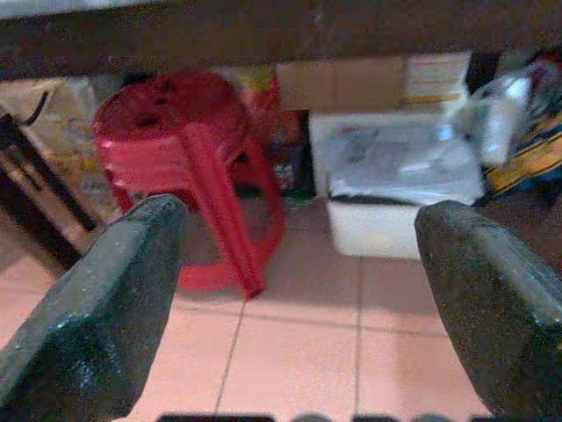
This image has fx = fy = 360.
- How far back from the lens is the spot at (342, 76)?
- ~86 cm
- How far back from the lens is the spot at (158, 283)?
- ~8 cm
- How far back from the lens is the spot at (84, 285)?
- ~6 cm
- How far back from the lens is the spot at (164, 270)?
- ~8 cm
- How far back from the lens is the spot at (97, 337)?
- ~6 cm
